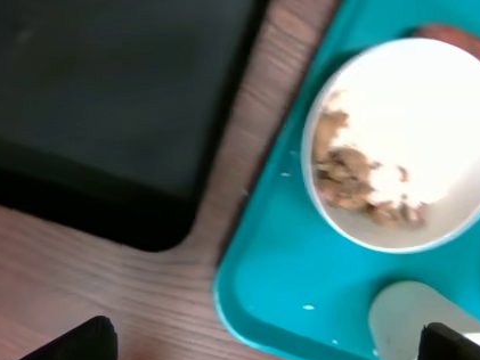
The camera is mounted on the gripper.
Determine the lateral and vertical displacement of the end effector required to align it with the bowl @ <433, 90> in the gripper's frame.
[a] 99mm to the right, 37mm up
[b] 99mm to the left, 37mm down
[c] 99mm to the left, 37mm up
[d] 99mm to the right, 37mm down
[a]

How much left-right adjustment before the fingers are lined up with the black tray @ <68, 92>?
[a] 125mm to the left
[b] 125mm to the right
[a]

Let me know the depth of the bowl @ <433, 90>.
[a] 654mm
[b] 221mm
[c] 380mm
[b]

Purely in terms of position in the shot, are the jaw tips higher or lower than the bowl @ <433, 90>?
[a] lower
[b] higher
[a]

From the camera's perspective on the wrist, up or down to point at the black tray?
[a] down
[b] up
[b]

